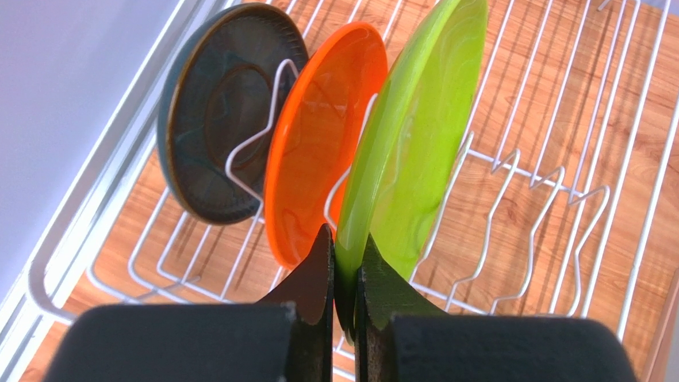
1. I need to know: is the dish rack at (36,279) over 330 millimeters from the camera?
no
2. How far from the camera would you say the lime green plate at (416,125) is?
The lime green plate at (416,125) sits about 178 millimeters away.
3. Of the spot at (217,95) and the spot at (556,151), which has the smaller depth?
That's the spot at (217,95).
